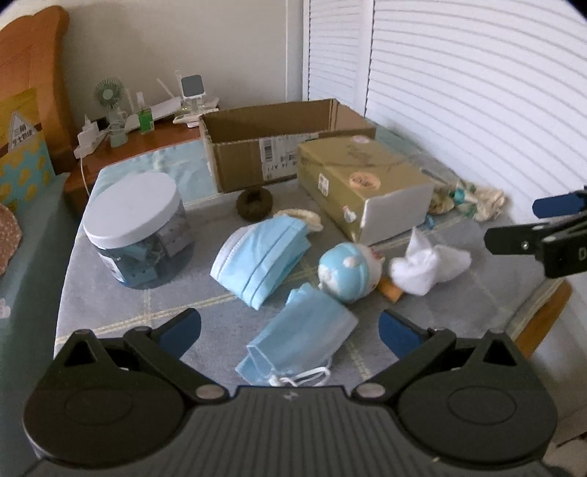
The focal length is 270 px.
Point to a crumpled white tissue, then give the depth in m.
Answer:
(427, 266), 0.188 m

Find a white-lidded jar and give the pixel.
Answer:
[139,231]

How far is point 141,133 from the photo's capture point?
0.68 m

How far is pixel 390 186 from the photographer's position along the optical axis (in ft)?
0.77

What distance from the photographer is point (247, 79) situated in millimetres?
875

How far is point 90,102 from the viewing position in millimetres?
676

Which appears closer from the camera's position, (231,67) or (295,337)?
(295,337)

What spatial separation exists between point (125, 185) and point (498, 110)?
1.590 ft

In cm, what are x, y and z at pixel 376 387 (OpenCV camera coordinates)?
(2.2, 3.6, 6.1)

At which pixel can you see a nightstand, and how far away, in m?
[147, 143], 0.626 m

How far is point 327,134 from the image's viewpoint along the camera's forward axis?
0.32 metres

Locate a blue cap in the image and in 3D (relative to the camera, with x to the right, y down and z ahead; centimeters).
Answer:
(347, 272), at (4.0, 1.8, 19.1)

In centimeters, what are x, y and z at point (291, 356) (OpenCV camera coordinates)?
(0.1, 6.6, 15.6)

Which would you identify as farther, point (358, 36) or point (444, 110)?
point (358, 36)

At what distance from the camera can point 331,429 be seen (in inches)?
1.85

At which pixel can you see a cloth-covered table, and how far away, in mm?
[110, 294], 224 mm

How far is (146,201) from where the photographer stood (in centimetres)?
20.9

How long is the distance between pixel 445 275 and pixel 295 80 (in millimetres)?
979

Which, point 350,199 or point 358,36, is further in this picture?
point 358,36

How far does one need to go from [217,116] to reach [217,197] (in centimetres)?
15.0

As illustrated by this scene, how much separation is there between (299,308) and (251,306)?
0.06 m

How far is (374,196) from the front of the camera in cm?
22.4
